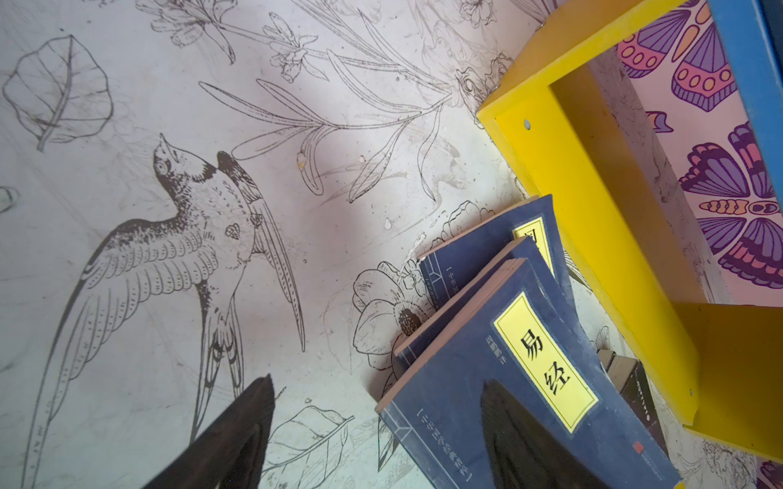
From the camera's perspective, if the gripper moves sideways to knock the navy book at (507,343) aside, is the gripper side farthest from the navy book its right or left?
Left.
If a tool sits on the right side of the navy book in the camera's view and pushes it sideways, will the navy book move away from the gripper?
No.
